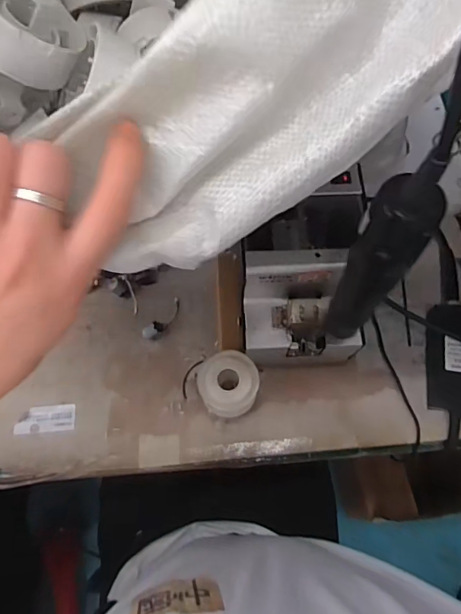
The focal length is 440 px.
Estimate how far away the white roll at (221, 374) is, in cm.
47.9
